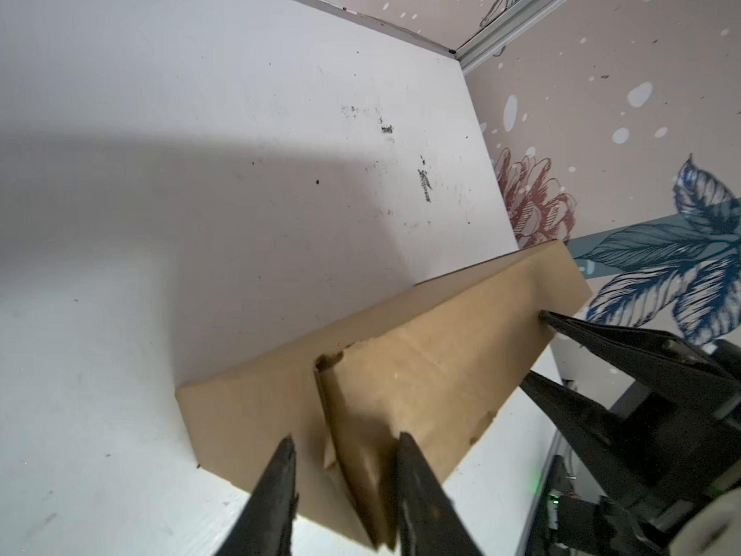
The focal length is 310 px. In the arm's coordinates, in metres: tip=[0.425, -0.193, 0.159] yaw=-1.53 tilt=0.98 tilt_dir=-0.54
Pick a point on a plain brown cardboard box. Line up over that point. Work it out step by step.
Plain brown cardboard box: at (442, 350)
Going straight down, the gripper lands at: (340, 452)
Gap right in the image: about 0.043 m
Gap up in the image: about 0.029 m
Image right, in the arm's axes = (cos(yaw), sin(yaw)) = (cos(-1.53), sin(-1.53)) = (0.041, -0.999)
Image up, in the arm's axes = (-sin(yaw), cos(yaw)) = (0.999, 0.041)
Move = gap right * image right + gap up * image up = 0.043 * (0.041, -0.999) + 0.029 * (0.999, 0.041) = (0.031, -0.042) m
New position = tip + move = (0.425, -0.193) + (0.031, -0.042) = (0.456, -0.235) m
Length of the move = sqrt(0.031^2 + (-0.042)^2) = 0.052 m
Lined up to begin with (within 0.02 m)? 0.052 >= 0.02, so no
